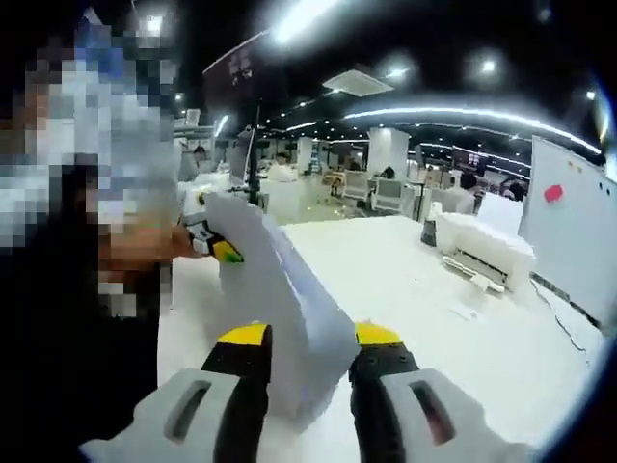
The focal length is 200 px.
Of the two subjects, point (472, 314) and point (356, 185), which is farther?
point (356, 185)

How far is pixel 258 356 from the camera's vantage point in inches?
2.89

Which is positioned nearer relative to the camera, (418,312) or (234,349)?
(234,349)

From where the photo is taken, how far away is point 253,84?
2.173ft

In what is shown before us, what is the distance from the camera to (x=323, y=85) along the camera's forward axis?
2.916 meters

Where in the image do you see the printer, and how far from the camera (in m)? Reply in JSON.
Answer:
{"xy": [482, 246], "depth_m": 0.508}

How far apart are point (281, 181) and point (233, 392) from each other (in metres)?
2.205

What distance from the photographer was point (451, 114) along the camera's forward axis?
314.6 cm

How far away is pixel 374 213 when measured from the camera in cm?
333.5

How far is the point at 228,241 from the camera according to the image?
272 mm

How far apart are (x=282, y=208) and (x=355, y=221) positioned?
1.372 metres

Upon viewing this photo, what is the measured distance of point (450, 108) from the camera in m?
2.764

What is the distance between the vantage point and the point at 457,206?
1.773 m

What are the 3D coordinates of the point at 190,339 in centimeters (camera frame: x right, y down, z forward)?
(-19.2, 16.9, 25.5)

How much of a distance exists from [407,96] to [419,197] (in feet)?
6.783

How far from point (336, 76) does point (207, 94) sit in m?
2.537

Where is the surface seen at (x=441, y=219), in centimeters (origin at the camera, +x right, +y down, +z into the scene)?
(48.3, -5.4, 63.2)

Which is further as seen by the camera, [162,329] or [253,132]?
[253,132]
